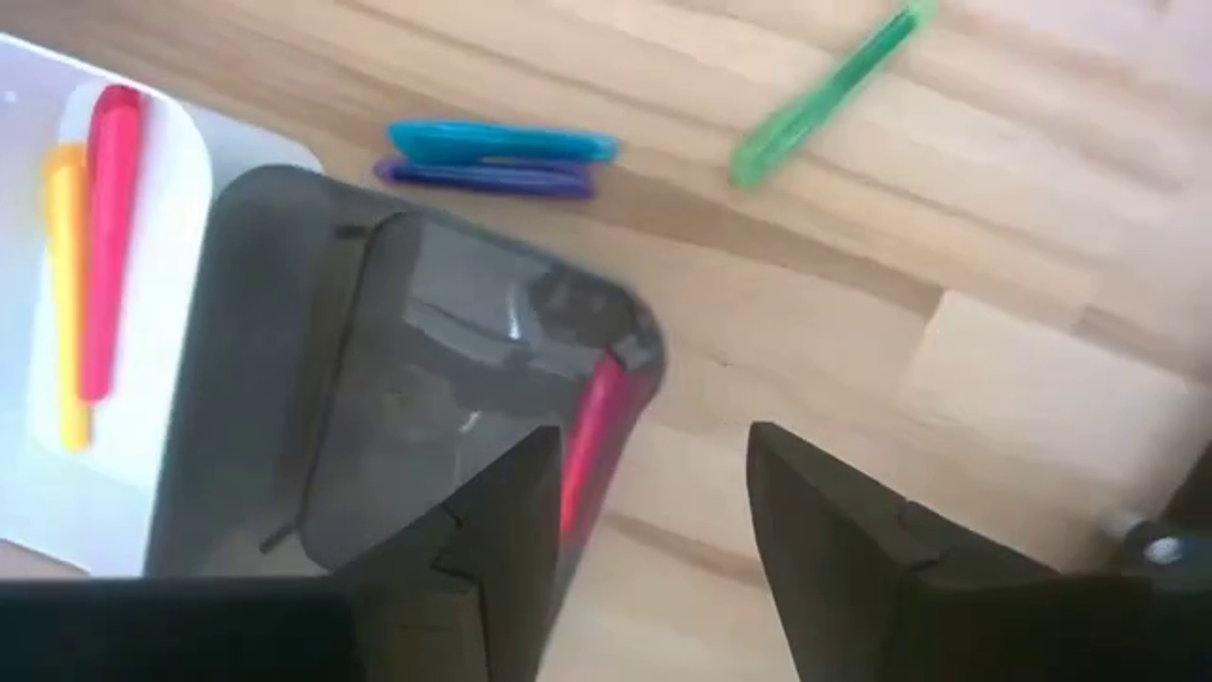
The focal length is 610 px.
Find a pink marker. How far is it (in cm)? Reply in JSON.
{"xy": [116, 131], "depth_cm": 24.3}
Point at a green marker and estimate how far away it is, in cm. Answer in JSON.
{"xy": [771, 143], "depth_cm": 23.5}
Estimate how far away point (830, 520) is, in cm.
7.6
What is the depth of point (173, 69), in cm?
25.3
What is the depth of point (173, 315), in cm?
27.1
